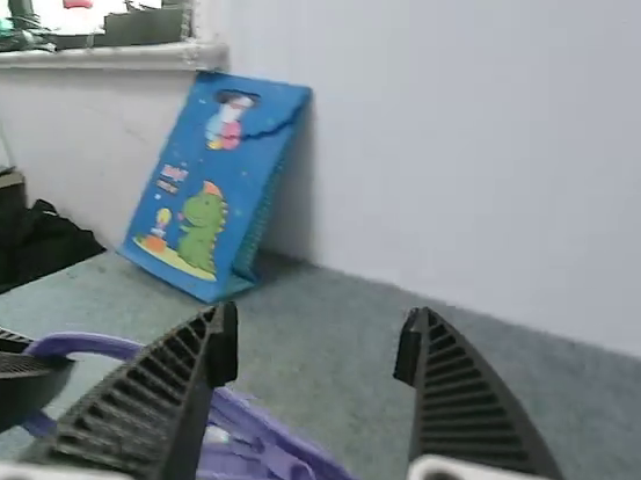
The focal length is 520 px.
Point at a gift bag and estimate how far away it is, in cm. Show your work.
Pixel: (213, 183)
Edges: (179, 288), (245, 77)
Apparent size = √((245 − 179)² + (288 − 77)²) = 221 px
Real size ≈ 26.6 cm
Depth = focal length × real size / apparent size = 520 × 26.6 / 221 = 62.6 cm
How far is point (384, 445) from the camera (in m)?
0.376
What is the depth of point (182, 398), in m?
0.095
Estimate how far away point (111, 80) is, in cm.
88.7
